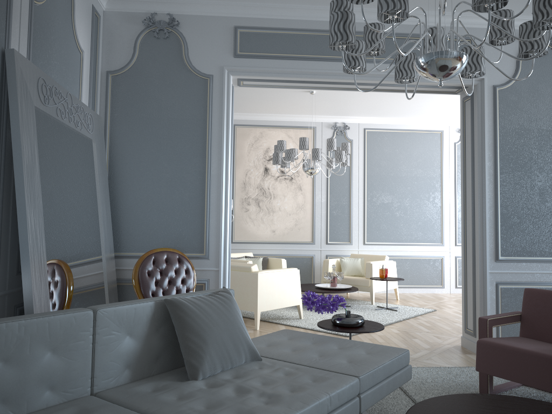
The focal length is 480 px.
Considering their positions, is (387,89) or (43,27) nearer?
(43,27)

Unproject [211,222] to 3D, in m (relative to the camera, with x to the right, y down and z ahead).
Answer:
(-0.50, 0.19, 3.70)

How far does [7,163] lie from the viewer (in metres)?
2.25

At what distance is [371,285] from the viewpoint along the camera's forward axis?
624 centimetres

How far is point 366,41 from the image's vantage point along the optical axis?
2.50 m

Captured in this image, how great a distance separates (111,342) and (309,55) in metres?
2.77

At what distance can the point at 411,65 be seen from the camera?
8.28 feet

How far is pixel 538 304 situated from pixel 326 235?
453 centimetres

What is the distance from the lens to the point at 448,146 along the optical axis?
7.65 meters

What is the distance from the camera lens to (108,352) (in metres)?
1.82

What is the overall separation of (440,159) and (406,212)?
3.35ft

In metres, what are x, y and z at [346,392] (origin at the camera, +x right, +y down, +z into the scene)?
(0.28, 0.77, 1.89)

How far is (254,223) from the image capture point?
7.35 m

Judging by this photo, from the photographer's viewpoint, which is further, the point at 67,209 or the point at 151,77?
the point at 151,77

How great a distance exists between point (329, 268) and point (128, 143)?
12.6 ft

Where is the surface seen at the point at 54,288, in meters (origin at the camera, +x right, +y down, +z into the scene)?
(-1.13, 0.46, 2.43)

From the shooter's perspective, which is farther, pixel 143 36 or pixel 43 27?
pixel 143 36

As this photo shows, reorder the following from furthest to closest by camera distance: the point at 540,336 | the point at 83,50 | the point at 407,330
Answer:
the point at 407,330, the point at 83,50, the point at 540,336

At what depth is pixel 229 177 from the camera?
12.3 feet

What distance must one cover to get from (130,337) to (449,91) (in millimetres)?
3386

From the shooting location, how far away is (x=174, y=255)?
3.47 meters

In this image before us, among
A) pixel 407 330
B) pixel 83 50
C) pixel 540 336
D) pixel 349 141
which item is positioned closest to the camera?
pixel 540 336

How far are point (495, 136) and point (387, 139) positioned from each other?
3.72m
